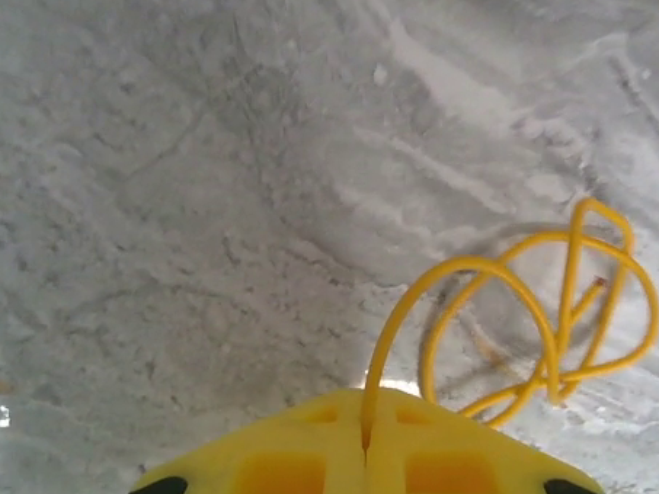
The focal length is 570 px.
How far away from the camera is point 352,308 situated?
99 mm

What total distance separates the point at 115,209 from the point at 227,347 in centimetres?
2.8

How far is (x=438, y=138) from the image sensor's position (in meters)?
0.094

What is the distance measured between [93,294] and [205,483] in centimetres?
3.5

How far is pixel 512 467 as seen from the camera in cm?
6.7

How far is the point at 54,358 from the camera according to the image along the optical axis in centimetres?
8.8

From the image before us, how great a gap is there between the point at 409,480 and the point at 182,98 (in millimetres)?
60

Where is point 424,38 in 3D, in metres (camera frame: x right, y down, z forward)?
(0.015, -0.033, 0.089)

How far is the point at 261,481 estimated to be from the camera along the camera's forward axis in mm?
75

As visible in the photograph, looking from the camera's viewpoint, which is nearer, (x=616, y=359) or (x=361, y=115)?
(x=361, y=115)

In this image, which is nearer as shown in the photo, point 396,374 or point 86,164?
point 86,164

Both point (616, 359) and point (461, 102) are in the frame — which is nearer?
point (461, 102)

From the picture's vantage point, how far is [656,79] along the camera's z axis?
10.3 cm

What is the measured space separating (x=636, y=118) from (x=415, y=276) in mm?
52

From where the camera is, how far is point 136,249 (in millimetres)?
86

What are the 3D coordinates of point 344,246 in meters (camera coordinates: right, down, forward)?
(0.002, 0.000, 0.095)

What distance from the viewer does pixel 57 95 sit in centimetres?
7.7

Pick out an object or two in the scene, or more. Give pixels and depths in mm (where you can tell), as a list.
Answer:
- pale marbled table [175, 121]: 82 mm
- yellow cable [556, 368]
